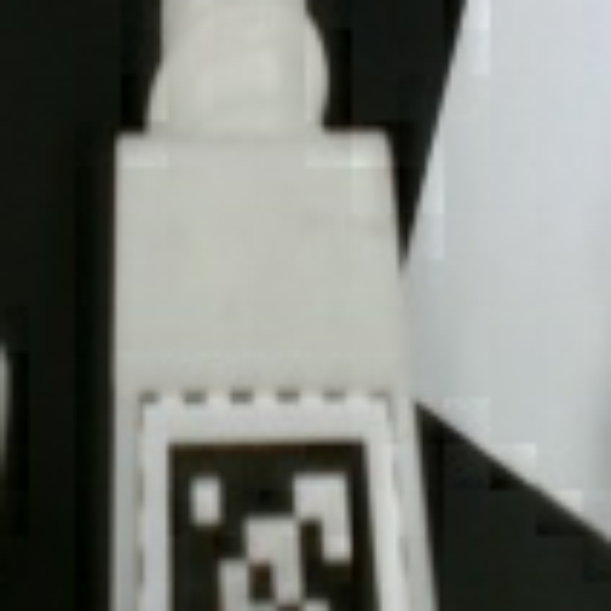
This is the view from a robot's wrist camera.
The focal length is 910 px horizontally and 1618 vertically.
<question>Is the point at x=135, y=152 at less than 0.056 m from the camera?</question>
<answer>no</answer>
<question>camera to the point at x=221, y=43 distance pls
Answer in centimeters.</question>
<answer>10.1 cm</answer>
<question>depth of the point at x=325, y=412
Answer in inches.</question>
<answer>3.2 in</answer>
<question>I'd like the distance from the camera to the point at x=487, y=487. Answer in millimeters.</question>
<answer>130 mm</answer>
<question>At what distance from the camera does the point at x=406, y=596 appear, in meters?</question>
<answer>0.076 m</answer>
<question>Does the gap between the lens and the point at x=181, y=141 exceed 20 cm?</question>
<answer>no</answer>
